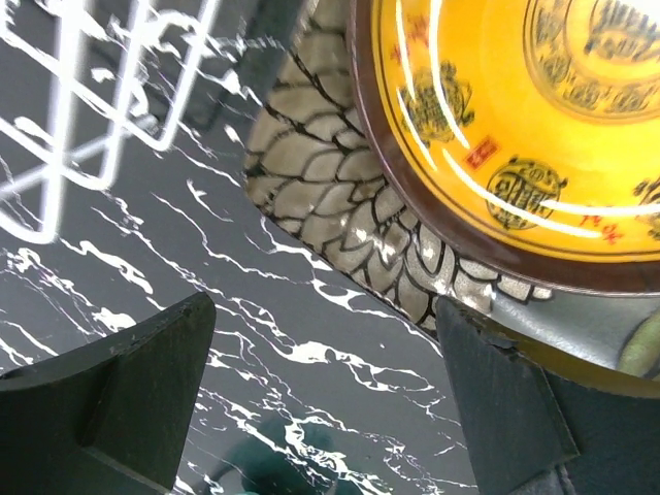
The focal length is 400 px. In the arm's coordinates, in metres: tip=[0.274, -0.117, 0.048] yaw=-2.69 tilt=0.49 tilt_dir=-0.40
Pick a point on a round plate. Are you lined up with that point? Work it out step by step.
Round plate: at (512, 143)
Going straight down, the gripper lands at: (356, 255)
Gap right in the image ≈ 0.053 m
Gap up in the image ≈ 0.059 m
Image right, in the arm's axes = (cos(yaw), sin(yaw)) = (cos(-2.69), sin(-2.69)) = (-0.900, -0.436)
Image up, in the arm's axes = (-sin(yaw), cos(yaw)) = (0.436, -0.900)
Move = gap right · image right + gap up · image up = 0.053 · (-0.900, -0.436) + 0.059 · (0.436, -0.900) = (-0.022, -0.076) m
Target = tip + move = (0.274, -0.117) + (-0.022, -0.076) = (0.252, -0.193) m
Distance to move = √((-0.022)² + (-0.076)²) = 0.079 m
Lined up (within 0.02 m)? 0.079 ≥ 0.02, so no
